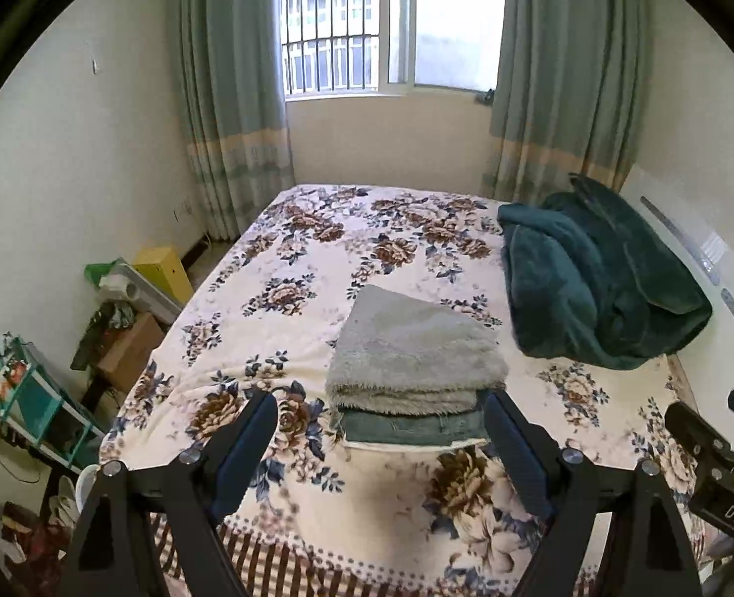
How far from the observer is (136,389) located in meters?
0.667

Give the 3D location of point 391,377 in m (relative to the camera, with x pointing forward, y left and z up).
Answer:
(0.437, -0.036, -0.117)

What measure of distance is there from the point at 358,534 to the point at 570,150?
5.859 ft

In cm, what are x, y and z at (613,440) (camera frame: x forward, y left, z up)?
(48.7, -59.7, -33.9)

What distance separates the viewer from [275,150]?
1.527 meters

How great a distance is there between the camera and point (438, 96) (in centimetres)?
125.8

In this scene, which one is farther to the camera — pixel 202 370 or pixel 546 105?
pixel 546 105

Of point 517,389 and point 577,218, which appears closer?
point 517,389

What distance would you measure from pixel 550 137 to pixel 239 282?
156.5cm

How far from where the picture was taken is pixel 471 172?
148.6 centimetres

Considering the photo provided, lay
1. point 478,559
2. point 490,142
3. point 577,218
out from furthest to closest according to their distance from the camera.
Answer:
point 490,142
point 577,218
point 478,559

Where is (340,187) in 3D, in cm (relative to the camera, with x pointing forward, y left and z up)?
(147.6, 14.1, 57.1)

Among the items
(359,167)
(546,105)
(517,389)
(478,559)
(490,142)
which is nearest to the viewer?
(478,559)

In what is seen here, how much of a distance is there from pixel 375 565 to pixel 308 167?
5.983 feet

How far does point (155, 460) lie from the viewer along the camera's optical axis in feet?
1.628

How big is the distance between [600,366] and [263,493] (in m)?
0.904

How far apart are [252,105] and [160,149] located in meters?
0.623

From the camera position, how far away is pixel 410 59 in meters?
1.216

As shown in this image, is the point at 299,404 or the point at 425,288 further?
the point at 425,288

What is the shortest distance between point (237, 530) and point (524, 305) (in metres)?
0.850

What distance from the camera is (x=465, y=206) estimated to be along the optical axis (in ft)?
4.217

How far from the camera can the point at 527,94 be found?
3.460 ft

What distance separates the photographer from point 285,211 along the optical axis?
51.62 inches
